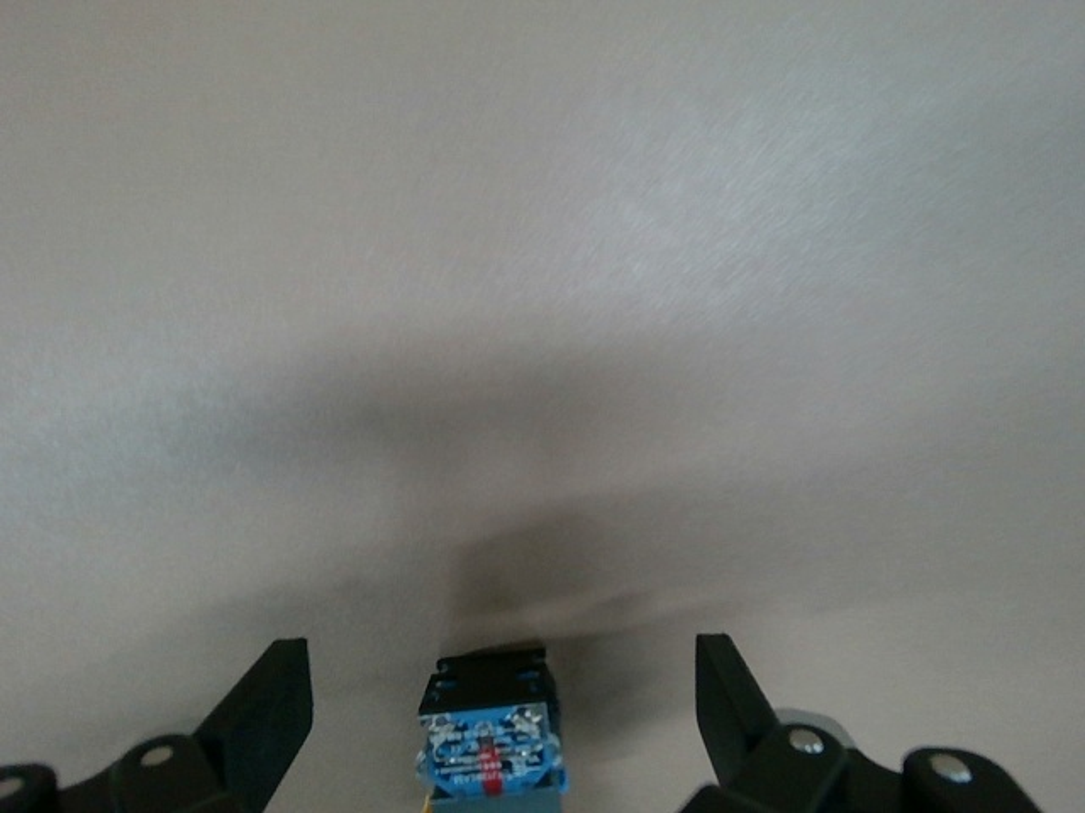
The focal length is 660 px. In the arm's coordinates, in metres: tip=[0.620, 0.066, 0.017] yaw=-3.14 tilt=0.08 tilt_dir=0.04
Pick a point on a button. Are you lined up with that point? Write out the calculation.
Button: at (494, 739)
Going straight down, the gripper lands at: (514, 608)
Error right in the picture ≈ -0.003 m
Error up in the picture ≈ -0.022 m
Picture right, in the arm's axes = (cos(yaw), sin(yaw)) = (cos(-3.14), sin(-3.14)) = (-1.000, -0.002)
Picture up, in the arm's axes = (-sin(yaw), cos(yaw)) = (0.002, -1.000)
Move = error right * picture right + error up * picture up = -0.003 * (-1.000, -0.002) + (-0.022) * (0.002, -1.000) = (0.003, 0.022) m
New position = tip + move = (0.620, 0.066) + (0.003, 0.022) = (0.623, 0.088) m
Distance to move = sqrt(0.003^2 + 0.022^2) = 0.022 m
Lined up (within 0.02 m)? 0.022 >= 0.02, so no
